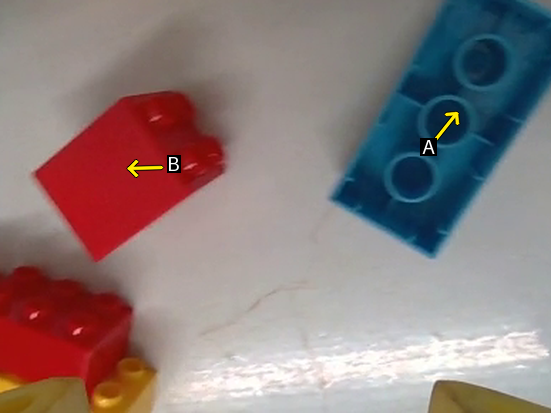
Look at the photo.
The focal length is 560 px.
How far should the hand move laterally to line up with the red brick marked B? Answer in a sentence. The sideways correction needed to align the end effector with the red brick marked B is 0.035 metres to the left.
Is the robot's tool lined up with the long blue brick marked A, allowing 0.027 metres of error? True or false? false
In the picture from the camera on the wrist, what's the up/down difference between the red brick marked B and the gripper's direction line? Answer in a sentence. To bring the jaws onto the red brick marked B vertically in the wrist view, the gripper should travel 0.014 metres up.
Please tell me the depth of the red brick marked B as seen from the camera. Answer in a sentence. From the lens, the red brick marked B is about 0.151 metres away.
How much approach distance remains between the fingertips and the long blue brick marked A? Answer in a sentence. To be level with the long blue brick marked A, the gripper must still advance 0.065 metres.
